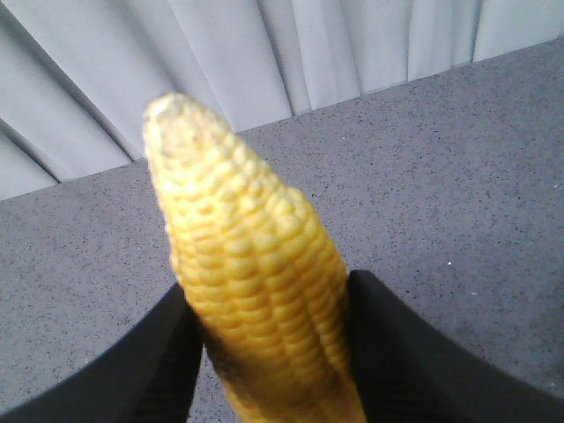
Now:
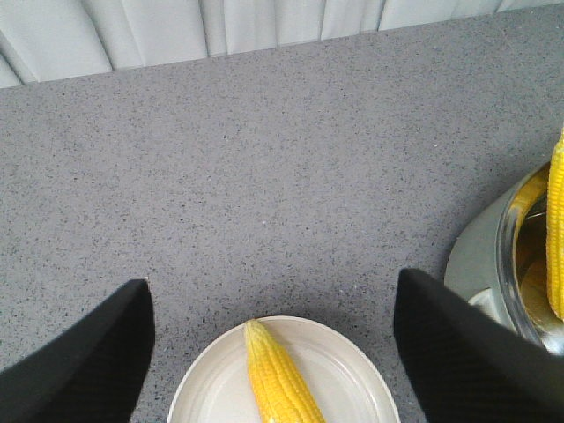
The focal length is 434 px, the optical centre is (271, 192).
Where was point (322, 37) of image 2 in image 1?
[409, 78]
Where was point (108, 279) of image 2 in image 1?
hidden
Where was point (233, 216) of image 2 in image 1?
hidden
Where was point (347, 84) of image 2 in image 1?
[441, 125]
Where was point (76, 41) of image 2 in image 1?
hidden
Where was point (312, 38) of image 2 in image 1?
[398, 81]
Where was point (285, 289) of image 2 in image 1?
hidden
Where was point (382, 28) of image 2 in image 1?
[477, 59]
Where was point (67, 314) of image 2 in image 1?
hidden
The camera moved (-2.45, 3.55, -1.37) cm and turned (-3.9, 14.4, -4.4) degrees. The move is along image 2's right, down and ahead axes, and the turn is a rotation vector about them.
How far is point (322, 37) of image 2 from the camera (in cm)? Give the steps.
In image 1: (409, 78)
Lens distortion: small
Corrected for the turn = (409, 78) rotated by (3.9, -14.4, 4.4) degrees = (306, 59)
Parallax in y = 59 − 37 = 22 px
Pixels from centre = 59 − 192 = -133 px
Depth = (focal length × move down − pixels from centre × move ahead) ÷ parallax = (434 × 3.55 − (-133) × (-1.37)) ÷ 22 = (1540.7 − 182.21) ÷ 22 = 1358.49 ÷ 22 = 61.7 cm
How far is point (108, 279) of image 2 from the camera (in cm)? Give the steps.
In image 1: hidden, so can't triangulate
Depth ≈ 45.8 cm
